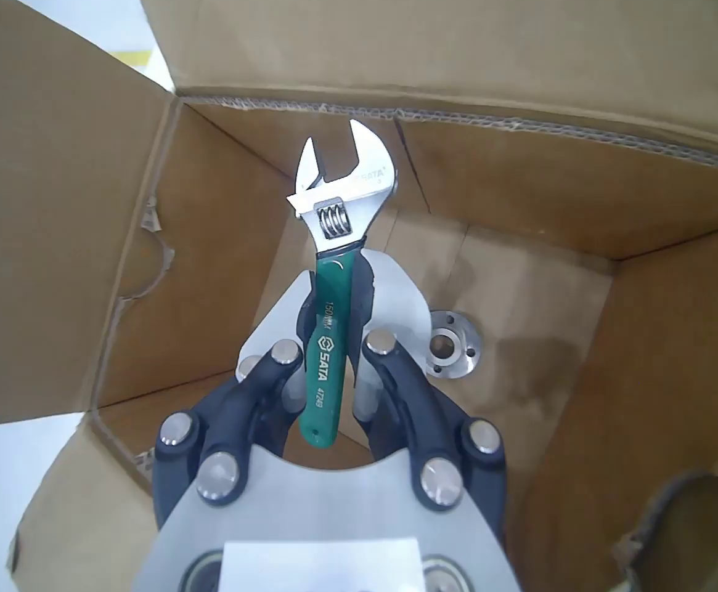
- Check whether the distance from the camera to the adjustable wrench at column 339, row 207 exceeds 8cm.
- Yes.
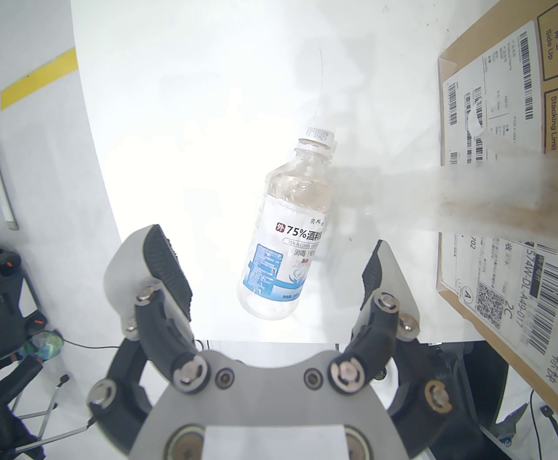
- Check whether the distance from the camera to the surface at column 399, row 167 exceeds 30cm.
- No.
